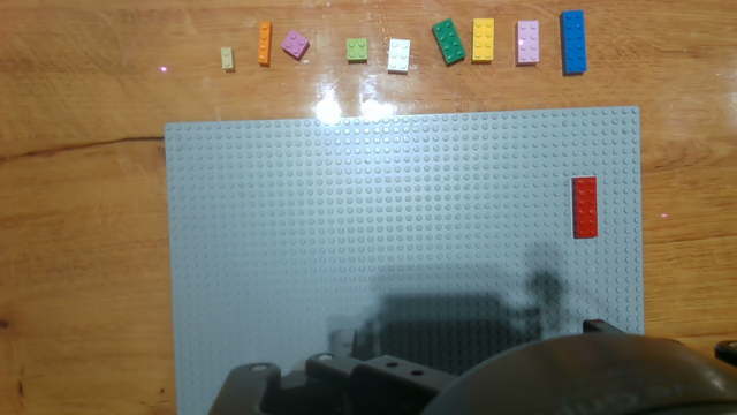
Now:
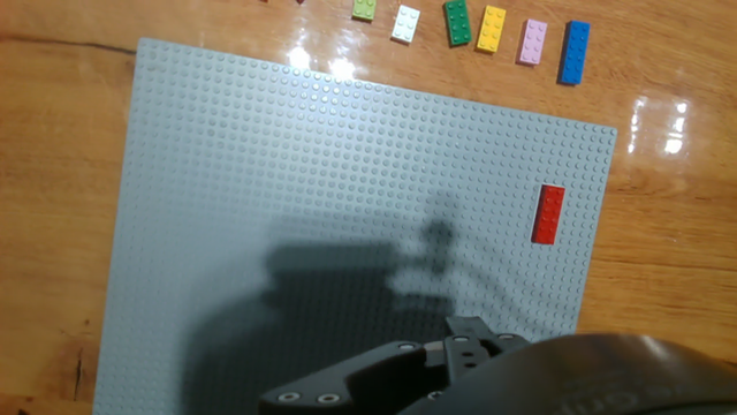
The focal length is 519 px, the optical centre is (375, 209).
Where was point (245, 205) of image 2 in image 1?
[284, 255]
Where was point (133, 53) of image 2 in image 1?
[161, 139]
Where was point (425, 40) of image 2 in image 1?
[421, 66]
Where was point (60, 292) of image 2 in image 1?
[135, 366]
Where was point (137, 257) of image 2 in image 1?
[196, 322]
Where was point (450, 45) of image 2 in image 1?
[447, 64]
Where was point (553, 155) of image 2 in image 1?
[576, 146]
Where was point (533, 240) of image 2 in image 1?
[576, 236]
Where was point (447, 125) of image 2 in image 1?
[460, 139]
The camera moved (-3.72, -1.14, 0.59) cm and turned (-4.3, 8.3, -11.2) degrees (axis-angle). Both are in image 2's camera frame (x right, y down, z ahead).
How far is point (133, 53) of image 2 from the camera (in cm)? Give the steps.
In image 1: (161, 139)
Lens distortion: small
Corrected for the turn = (161, 139) rotated by (4.3, -8.3, 11.2) degrees = (87, 40)
Parallax in x = 87 - 133 = -46 px
Pixels from centre = 87 - 375 = -288 px
Depth = (focal length * move right - pixels from centre * move ahead) / parallax = (519 * (-3.72) - (-288) * 0.59) / (-46) = (-1930.68 - (-169.92)) / (-46) = -1760.76 / (-46) = 38.3 cm
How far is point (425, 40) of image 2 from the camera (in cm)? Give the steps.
In image 1: (421, 66)
Lens distortion: small
Corrected for the turn = (421, 66) rotated by (4.3, -8.3, 11.2) degrees = (378, 29)
Parallax in x = 378 - 425 = -47 px
Pixels from centre = 378 - 375 = 3 px
Depth = (focal length * move right - pixels from centre * move ahead) / parallax = (519 * (-3.72) - 3 * 0.59) / (-47) = (-1930.68 - 1.77) / (-47) = -1932.45 / (-47) = 41.1 cm
